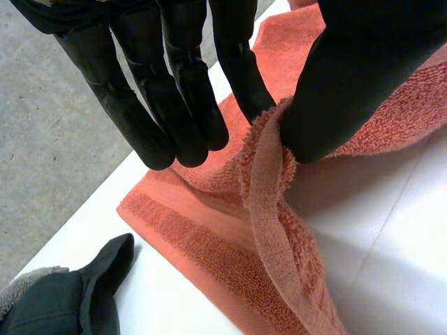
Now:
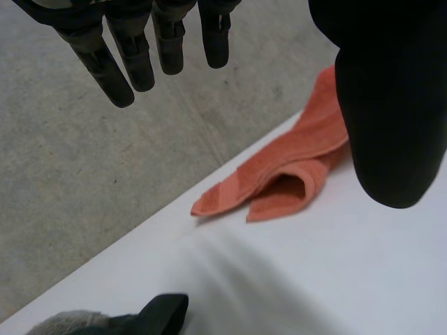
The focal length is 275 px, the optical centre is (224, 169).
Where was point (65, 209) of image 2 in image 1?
[10, 196]
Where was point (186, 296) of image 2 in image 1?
[130, 234]
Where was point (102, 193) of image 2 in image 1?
[44, 173]
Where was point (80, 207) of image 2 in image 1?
[26, 191]
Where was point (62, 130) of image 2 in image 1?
out of view
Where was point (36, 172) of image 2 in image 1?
out of view
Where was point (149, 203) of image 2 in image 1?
[95, 172]
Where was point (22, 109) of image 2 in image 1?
out of view
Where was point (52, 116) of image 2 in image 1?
out of view
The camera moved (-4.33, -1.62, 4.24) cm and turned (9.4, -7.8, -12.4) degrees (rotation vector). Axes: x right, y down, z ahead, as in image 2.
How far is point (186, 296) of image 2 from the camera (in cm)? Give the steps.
Same point in image 1: (130, 234)
Lens distortion: small
With the camera's turn undone = (130, 234) rotated by (-9.4, 7.8, 12.4) degrees = (150, 262)
Disparity in x = 150 - 186 = -36 px
Pixels from centre = 150 - 224 = -74 px
Depth = (focal length * move right - pixels from centre * move ahead) / disparity = (275 * (-4.33) - (-74) * 4.24) / (-36) = (-1190.75 - (-313.76)) / (-36) = -876.99 / (-36) = 24.4 cm
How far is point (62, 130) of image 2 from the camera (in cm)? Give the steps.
Same point in image 1: out of view, so can't triangulate
Depth by eye ~ 48.3 cm
